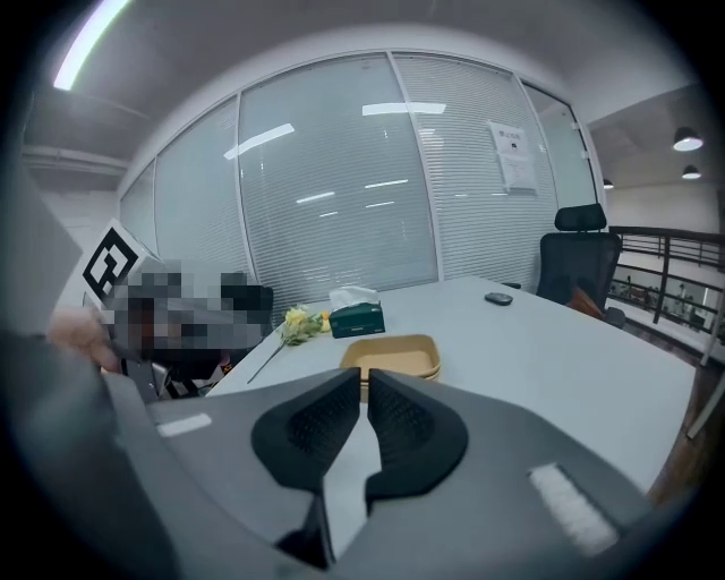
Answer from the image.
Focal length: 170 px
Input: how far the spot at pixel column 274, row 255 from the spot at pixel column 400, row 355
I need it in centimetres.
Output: 88.2 cm
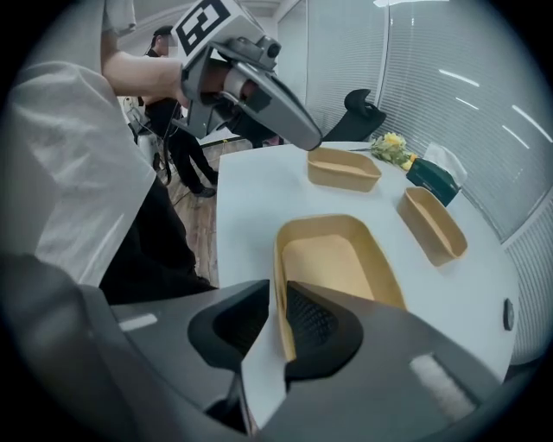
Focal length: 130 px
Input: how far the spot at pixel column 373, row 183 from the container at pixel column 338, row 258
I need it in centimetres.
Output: 18.9 cm
